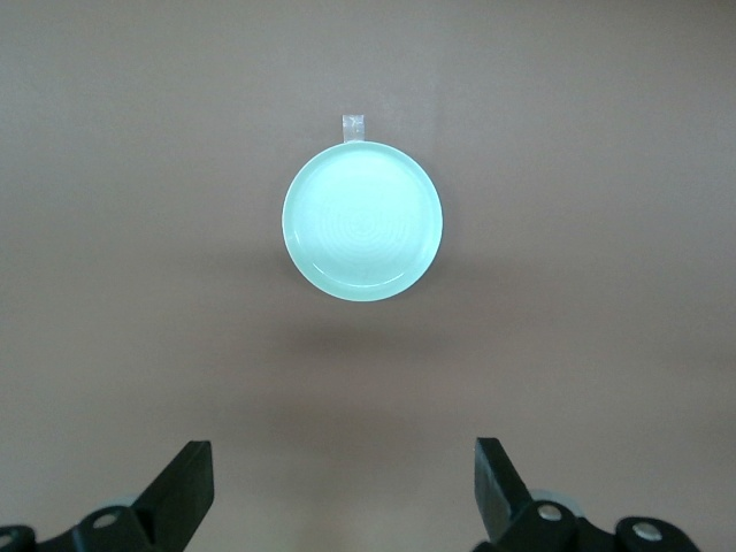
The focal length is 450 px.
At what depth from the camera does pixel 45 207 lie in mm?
525

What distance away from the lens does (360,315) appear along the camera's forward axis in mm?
553

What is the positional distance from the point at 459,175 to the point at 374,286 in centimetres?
16.4

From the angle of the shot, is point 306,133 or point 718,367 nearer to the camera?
point 306,133

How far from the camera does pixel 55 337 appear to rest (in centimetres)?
56.3

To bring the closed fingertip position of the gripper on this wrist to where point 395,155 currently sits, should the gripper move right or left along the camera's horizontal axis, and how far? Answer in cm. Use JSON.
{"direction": "right", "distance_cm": 3.7}

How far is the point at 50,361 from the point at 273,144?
0.404 m

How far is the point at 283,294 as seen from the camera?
0.548 meters

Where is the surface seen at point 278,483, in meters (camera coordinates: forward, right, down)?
(0.609, -0.127, 0.278)

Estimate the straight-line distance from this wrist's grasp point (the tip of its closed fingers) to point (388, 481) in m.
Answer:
0.491

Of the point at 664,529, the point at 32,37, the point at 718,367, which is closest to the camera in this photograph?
the point at 664,529

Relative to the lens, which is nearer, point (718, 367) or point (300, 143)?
point (300, 143)

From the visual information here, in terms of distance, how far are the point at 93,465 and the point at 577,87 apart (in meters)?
0.777

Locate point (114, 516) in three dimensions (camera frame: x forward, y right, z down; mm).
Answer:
(105, -61, 56)

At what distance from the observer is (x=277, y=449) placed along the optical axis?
597mm

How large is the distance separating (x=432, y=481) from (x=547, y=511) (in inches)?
21.68

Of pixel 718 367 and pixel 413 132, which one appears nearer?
pixel 413 132

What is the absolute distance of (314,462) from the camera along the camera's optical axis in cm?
60.1

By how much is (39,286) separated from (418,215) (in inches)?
18.67

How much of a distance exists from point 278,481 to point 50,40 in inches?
23.42

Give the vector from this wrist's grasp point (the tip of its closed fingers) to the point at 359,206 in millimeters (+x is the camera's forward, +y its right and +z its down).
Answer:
(359, -4, -150)

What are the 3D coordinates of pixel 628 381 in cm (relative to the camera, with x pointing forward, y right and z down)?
(57.0, 33.1, 12.9)

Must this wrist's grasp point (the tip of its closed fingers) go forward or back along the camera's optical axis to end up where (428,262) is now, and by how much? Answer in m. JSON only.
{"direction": "forward", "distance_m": 0.359}

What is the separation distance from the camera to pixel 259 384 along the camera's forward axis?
22.64 inches

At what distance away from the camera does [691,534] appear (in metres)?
0.622

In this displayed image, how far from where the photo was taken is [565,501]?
0.608 meters

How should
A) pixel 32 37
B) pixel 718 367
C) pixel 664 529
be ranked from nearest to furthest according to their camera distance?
pixel 664 529 < pixel 32 37 < pixel 718 367
